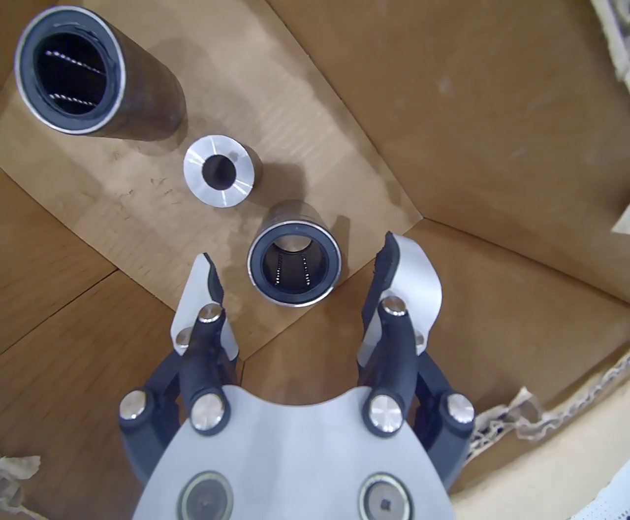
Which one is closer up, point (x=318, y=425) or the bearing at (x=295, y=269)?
point (x=318, y=425)
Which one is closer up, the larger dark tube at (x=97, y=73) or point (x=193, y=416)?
point (x=193, y=416)
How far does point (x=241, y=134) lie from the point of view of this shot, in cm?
~16.3 centimeters
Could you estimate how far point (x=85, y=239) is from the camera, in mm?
~176 millimeters
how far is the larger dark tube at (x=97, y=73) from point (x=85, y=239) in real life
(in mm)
~123 millimeters
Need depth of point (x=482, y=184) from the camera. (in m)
~0.099 meters
